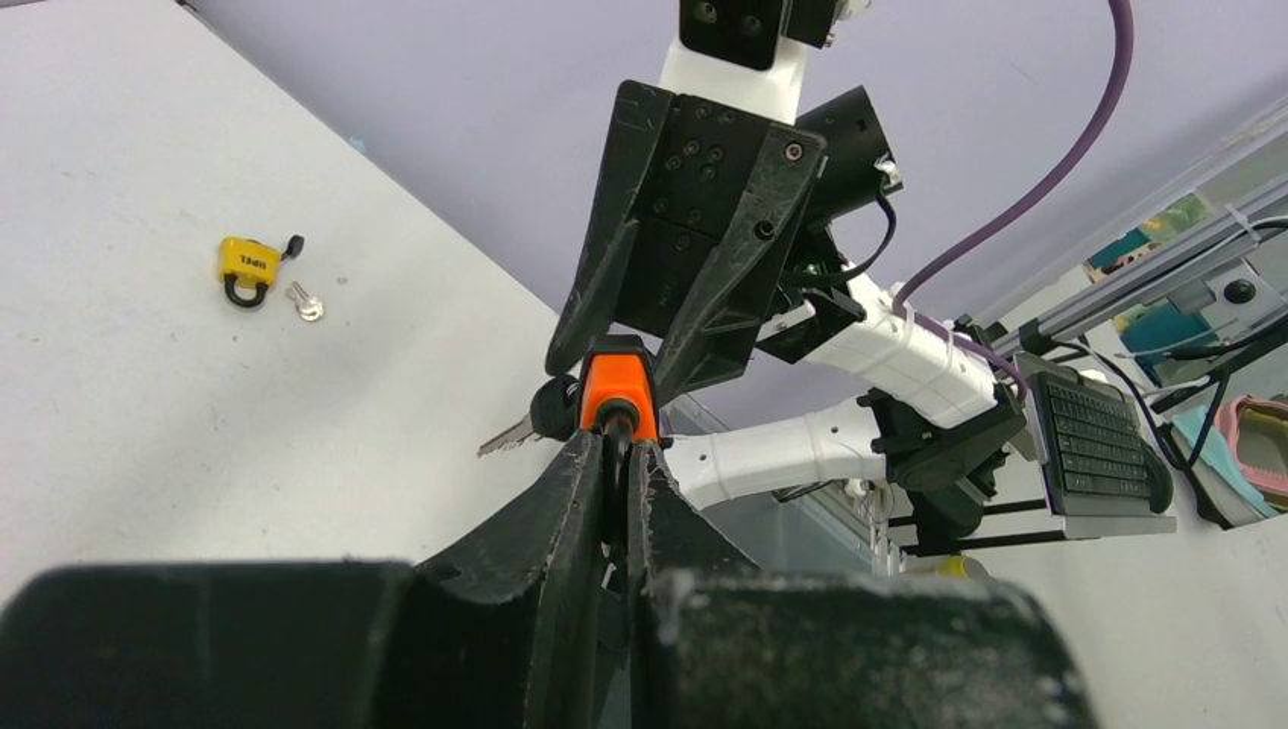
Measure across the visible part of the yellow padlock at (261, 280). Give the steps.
Actual size ≈ 5.5 cm
Edge pixels: (260, 244), (262, 303)
Size in the image = √((262 - 260)² + (303 - 244)²) = 59 px
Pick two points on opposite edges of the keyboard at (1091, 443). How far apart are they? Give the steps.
Actual size ≈ 12.6 cm
Edge pixels: (1082, 385), (1100, 495)
Size in the image = √((1100 - 1082)² + (495 - 385)²) = 111 px
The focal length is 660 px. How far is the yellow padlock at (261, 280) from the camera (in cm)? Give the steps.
Distance = focal length · actual size / size in the image = 660 · 5.5 / 59 = 61.5 cm
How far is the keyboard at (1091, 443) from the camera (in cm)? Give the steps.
Distance = focal length · actual size / size in the image = 660 · 12.6 / 111 = 74.9 cm
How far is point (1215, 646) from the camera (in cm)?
191.2
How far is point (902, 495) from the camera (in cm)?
174.0
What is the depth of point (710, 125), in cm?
25.7
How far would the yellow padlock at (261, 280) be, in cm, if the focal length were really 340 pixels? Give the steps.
Distance = focal length · actual size / size in the image = 340 · 5.5 / 59 = 31.7 cm
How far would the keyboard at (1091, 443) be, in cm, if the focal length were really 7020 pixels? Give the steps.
Distance = focal length · actual size / size in the image = 7020 · 12.6 / 111 = 796.9 cm
